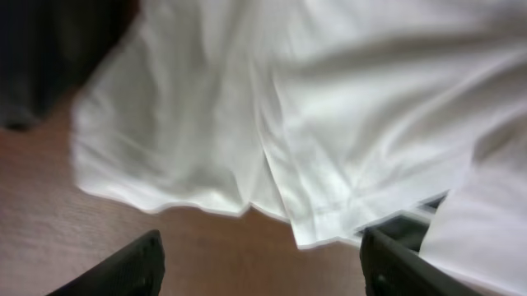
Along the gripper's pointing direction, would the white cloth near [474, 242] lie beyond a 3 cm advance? Yes
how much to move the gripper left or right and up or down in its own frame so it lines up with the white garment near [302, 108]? Right: 2.3 cm, then up: 2.4 cm
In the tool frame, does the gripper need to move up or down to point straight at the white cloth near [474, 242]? Down
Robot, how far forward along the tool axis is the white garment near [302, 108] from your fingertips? 8.1 cm
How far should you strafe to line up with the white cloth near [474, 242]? Right: 13.2 cm
